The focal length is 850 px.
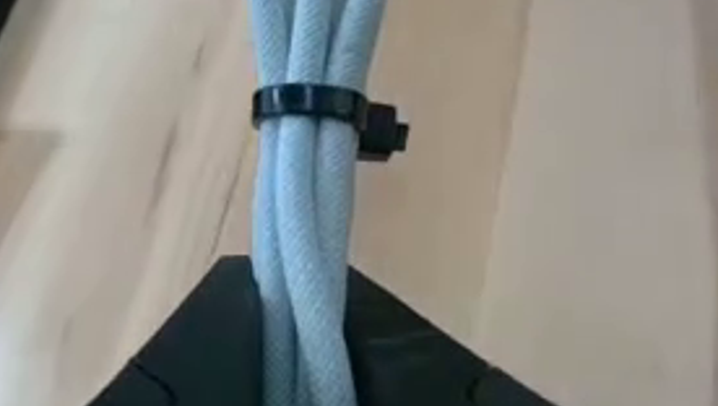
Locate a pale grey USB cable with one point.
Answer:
[310, 204]

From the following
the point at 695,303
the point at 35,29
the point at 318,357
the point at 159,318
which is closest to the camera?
the point at 318,357

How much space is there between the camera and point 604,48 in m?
0.22

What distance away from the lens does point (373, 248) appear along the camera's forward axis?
0.21 meters

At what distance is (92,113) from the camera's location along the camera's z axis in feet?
0.86

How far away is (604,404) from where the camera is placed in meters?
0.18

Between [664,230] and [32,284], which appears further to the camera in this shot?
[32,284]

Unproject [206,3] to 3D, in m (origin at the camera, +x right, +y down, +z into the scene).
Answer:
(-0.049, -0.064, 0.263)

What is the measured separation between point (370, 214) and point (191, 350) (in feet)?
0.47

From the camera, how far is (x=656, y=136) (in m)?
0.20

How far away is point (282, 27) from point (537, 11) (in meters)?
0.14

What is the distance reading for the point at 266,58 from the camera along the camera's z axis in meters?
0.10

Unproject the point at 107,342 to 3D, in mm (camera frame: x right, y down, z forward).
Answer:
(-68, 38, 224)

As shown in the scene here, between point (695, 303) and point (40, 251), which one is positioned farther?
point (40, 251)

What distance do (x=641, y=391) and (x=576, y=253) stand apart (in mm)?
32

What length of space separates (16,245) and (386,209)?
0.386 feet

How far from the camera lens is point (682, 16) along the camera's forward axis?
213 mm

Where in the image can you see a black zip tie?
(323,113)

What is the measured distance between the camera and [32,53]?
0.921 ft
